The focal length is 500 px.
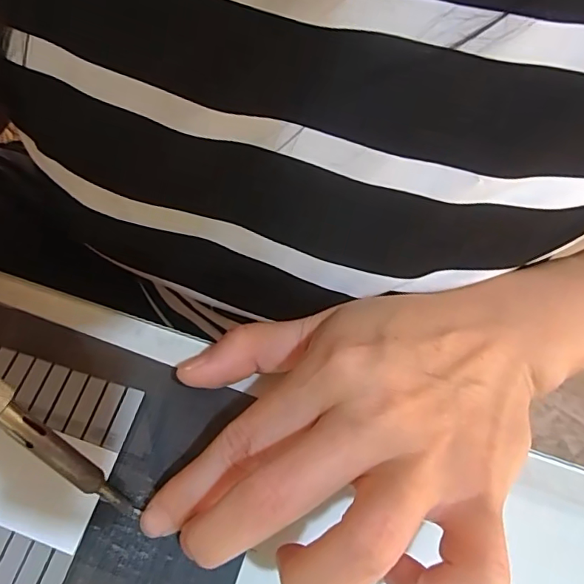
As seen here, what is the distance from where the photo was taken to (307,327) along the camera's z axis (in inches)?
7.73

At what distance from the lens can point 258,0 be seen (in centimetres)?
16.4

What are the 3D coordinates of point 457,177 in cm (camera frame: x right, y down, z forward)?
(5.7, -4.0, 17.6)

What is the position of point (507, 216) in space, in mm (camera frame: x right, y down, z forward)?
(84, -30, 200)

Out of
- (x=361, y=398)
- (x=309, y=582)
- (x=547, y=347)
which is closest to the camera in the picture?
(x=309, y=582)

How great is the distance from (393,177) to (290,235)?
4.8cm

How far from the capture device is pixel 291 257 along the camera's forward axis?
21.0 centimetres

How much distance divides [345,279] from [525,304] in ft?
0.238

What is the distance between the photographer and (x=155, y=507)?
6.59 inches

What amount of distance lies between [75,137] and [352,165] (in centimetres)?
12.0

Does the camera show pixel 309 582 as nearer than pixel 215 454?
Yes

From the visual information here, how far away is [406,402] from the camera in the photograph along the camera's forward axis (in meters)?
0.157

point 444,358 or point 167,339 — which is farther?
point 167,339

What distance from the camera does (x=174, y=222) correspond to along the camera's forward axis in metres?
0.214

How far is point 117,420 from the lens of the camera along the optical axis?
18.6 centimetres

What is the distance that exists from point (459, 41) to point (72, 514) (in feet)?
0.660

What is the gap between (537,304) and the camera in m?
0.208

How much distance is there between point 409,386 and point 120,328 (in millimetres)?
119

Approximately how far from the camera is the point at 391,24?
160mm

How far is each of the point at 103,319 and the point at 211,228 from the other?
6.0 cm

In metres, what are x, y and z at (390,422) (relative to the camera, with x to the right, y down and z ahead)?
(0.029, 0.039, 0.152)

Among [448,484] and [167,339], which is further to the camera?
[167,339]

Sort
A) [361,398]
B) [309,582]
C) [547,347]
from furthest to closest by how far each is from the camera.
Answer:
[547,347], [361,398], [309,582]
